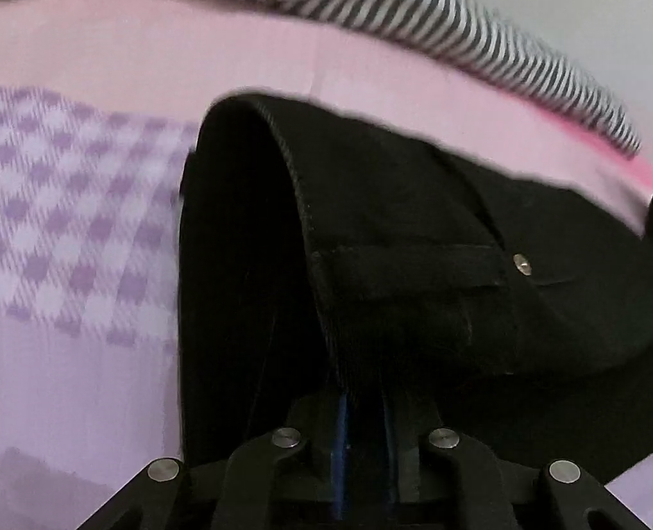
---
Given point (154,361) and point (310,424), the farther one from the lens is point (154,361).
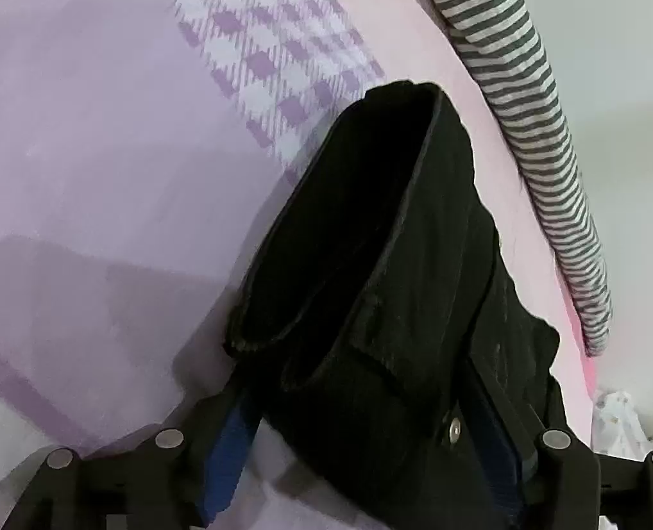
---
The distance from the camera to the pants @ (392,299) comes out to 4.2in.
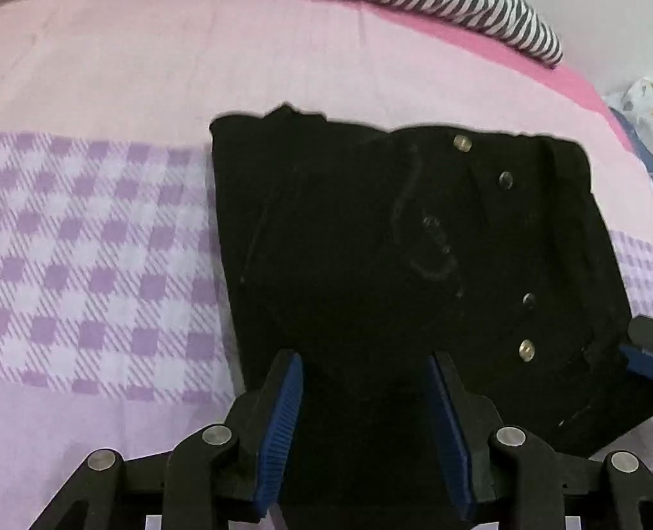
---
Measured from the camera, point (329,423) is 5.1in away.
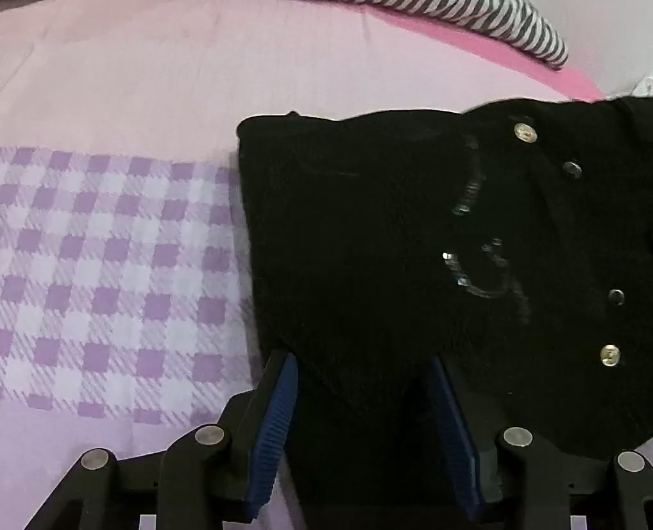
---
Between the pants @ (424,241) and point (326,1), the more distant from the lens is point (326,1).
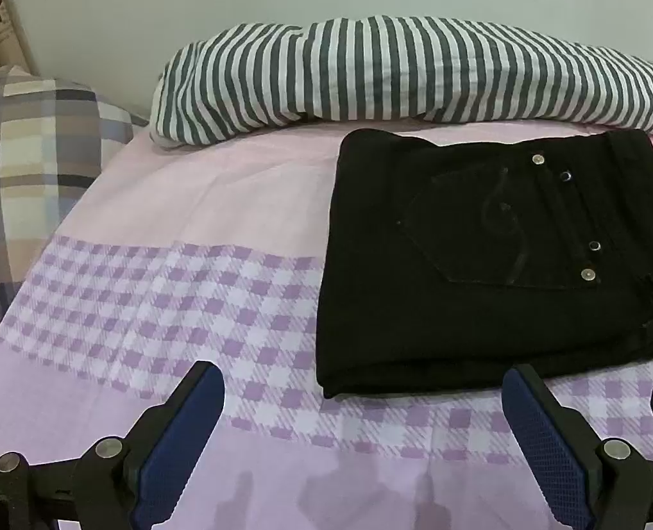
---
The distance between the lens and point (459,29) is 14.9in.
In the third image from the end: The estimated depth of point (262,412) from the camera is 3.4in.
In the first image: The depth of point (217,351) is 5.0in.
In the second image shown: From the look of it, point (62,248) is 3.2in from the camera.
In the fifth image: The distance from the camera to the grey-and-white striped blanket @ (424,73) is 14.5in.
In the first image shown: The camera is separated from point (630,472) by 7.5in.
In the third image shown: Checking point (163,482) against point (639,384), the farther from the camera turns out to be point (639,384).
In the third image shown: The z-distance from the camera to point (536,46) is 17.6in.
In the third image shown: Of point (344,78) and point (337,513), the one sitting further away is point (344,78).
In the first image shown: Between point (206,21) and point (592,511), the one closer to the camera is point (592,511).
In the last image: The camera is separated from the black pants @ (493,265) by 9.4in.
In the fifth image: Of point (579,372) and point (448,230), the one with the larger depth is point (448,230).
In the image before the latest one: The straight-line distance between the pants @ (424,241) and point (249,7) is 11.6in.
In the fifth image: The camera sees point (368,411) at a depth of 8.5in.
